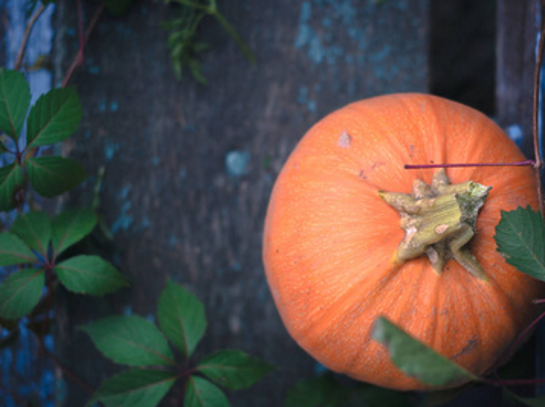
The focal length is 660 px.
The pumpkin seen at (376, 237) is approximately 7.9 inches in width.
From the look of it, the pumpkin stem seen at (438, 221) is 16.5 inches from the camera.
The overall length of the red vine stem seen at (470, 165) works out to 3.4 inches.
